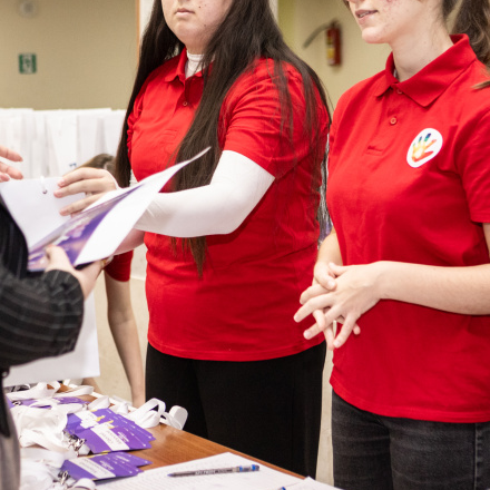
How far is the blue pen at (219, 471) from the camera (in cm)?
169.2
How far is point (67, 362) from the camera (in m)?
1.462
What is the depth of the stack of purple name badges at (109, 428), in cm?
186.2
